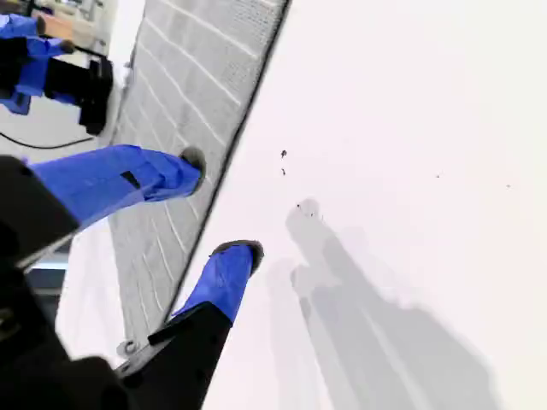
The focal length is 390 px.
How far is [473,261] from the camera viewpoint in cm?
9.7

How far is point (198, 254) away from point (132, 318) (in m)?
0.12

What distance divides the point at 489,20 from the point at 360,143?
5.1 centimetres

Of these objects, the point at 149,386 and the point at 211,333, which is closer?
the point at 149,386

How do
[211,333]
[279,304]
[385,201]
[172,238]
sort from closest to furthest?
[211,333] → [385,201] → [279,304] → [172,238]

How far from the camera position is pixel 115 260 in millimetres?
397

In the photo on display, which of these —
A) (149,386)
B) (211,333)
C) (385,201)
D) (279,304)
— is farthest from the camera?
(279,304)

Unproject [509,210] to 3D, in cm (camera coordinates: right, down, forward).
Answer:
(5.5, 0.1, 9.2)

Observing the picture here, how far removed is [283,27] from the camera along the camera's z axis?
0.19 m

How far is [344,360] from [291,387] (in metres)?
0.03

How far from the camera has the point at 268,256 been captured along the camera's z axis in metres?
0.17

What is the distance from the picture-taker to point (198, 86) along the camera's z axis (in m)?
0.26

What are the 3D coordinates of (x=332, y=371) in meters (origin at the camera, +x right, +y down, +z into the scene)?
(0.018, 0.056, 0.129)

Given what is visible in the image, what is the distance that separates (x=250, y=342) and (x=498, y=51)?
0.461 feet

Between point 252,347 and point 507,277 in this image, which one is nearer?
point 507,277

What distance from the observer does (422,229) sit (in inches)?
4.33

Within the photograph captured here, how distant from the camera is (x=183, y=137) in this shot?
0.907 ft

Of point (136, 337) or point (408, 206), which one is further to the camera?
point (136, 337)

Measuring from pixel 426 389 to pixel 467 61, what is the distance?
9.0 cm

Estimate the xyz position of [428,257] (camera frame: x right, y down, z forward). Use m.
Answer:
(0.042, 0.015, 0.107)

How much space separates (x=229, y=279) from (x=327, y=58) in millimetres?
99

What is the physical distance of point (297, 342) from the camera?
14.6 centimetres

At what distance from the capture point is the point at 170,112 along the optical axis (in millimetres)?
309
